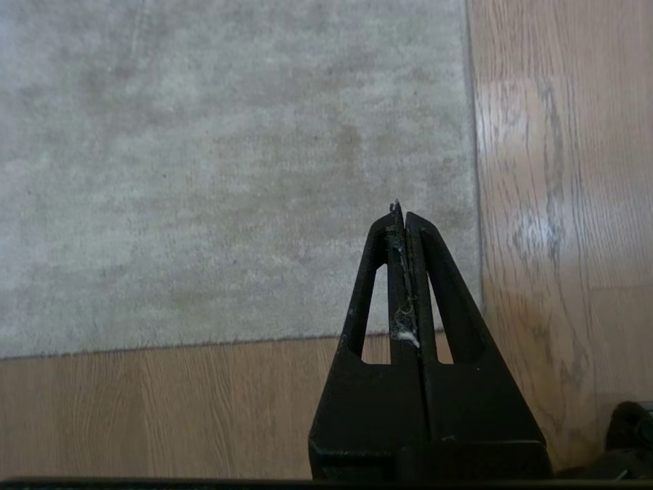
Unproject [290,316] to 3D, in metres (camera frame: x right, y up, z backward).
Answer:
(-0.049, -0.100, -0.614)

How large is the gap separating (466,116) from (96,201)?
53.5cm

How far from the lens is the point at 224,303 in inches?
24.71

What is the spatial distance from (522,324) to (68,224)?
2.165 ft

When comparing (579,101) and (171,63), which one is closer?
(579,101)

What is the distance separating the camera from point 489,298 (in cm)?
59.0

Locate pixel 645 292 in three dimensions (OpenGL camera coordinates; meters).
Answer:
(0.438, -0.066, -0.563)

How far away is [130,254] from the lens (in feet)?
2.125

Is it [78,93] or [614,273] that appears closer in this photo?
[614,273]

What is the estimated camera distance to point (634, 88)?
0.570 m

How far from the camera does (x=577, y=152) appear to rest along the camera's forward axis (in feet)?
1.896

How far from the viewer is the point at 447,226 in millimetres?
578

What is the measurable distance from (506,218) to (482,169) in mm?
76

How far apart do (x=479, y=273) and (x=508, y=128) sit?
0.207 metres

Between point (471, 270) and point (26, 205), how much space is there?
0.637 metres

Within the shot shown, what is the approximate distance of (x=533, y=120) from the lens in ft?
1.924

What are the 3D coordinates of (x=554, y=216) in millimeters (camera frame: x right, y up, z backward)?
(315, 40, -580)

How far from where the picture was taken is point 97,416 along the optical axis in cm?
66.6

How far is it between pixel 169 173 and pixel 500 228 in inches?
18.59

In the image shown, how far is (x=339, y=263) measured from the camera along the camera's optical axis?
0.606m

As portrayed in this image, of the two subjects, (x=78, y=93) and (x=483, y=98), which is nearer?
(x=483, y=98)
